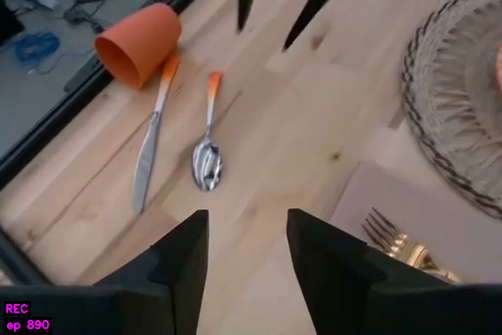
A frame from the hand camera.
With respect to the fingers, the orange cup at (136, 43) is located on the left.
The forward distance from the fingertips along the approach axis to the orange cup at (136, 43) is 301mm.
